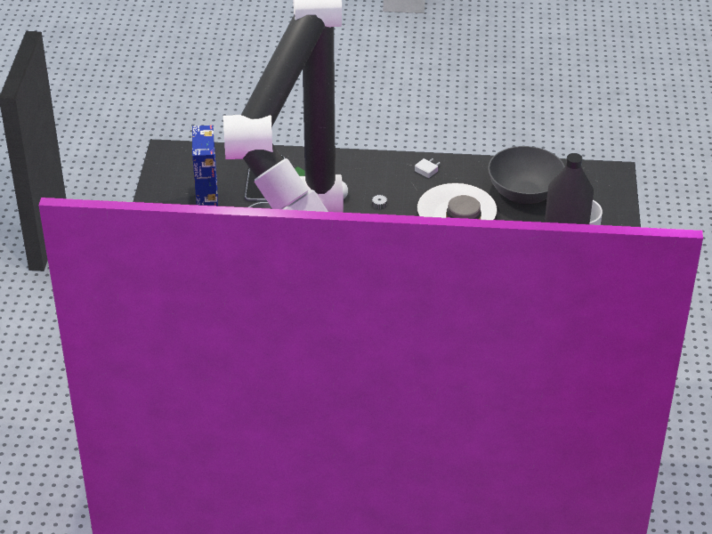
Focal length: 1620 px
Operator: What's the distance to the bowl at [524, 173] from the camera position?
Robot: About 3.53 meters
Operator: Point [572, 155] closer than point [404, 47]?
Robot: Yes
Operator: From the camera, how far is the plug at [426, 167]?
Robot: About 3.53 meters
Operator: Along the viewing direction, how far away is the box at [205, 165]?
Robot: About 3.31 meters
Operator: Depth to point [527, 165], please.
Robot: About 3.53 meters
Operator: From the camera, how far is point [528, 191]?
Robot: About 3.49 meters
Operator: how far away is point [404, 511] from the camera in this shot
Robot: About 3.16 meters
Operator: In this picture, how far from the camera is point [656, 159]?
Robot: About 5.12 meters
